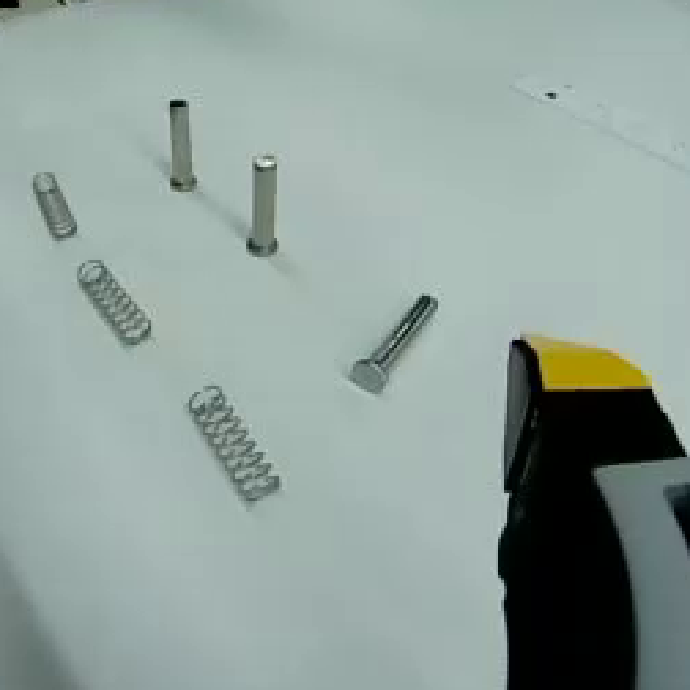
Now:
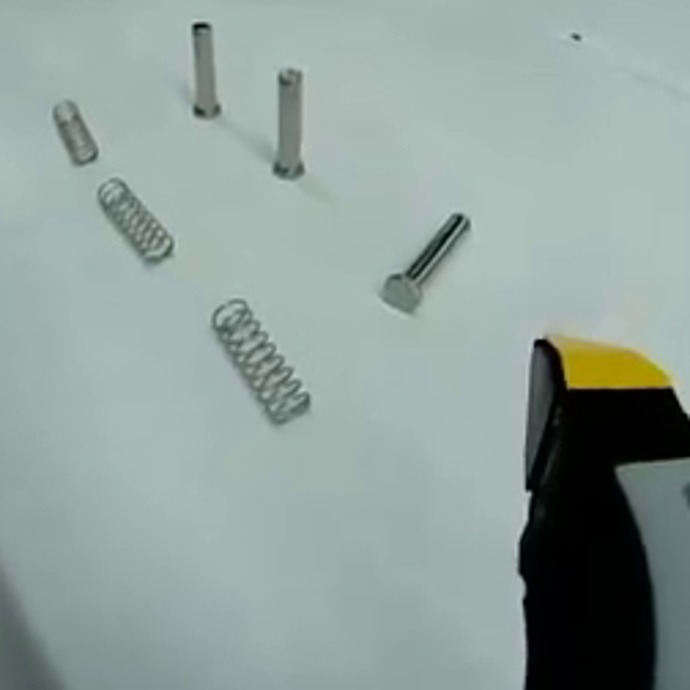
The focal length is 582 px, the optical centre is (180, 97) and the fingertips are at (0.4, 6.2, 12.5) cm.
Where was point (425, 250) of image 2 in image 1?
[393, 334]
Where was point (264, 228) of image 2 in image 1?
[238, 308]
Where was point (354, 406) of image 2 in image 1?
[325, 486]
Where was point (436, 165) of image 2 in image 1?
[407, 238]
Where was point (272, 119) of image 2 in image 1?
[247, 199]
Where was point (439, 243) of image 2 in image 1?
[407, 327]
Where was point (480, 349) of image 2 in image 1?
[445, 426]
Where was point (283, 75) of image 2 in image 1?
[258, 161]
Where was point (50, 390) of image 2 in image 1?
[37, 470]
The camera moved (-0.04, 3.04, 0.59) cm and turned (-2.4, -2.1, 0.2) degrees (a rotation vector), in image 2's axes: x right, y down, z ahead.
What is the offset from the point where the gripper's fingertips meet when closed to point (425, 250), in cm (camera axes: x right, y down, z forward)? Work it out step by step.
In image 1: (393, 334)
Lens distortion: too large to triangulate
Depth ≈ 23.4 cm
Right of the camera ≈ 10.8 cm
Down from the camera ≈ 6.8 cm
From the fingertips = (right, down, depth) - fingertips = (10.8, 6.8, 23.4) - (0.4, 6.2, 12.5) = (10.4, 0.6, 10.9) cm
Between the fingers? no
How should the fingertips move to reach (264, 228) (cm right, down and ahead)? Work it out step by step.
In image 1: (238, 308)
Lens distortion: too large to triangulate
Depth ≈ 26.6 cm
Right of the camera ≈ 3.9 cm
Down from the camera ≈ 6.2 cm
From the fingertips = (right, down, depth) - fingertips = (3.9, 6.2, 26.6) - (0.4, 6.2, 12.5) = (3.5, 0.0, 14.1) cm
Between the fingers? no
